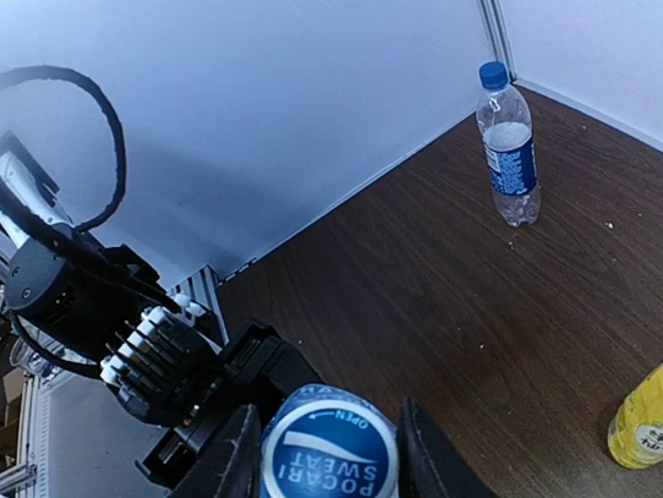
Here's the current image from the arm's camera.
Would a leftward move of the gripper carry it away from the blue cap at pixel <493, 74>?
yes
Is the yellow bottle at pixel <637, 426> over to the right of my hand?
yes
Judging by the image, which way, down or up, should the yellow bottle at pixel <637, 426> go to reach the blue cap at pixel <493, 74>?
up
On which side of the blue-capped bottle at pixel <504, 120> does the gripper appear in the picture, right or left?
left
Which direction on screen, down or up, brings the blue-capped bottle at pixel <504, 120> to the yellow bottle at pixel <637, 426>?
down
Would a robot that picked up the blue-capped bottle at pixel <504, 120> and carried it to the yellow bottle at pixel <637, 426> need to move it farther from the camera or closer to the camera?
closer
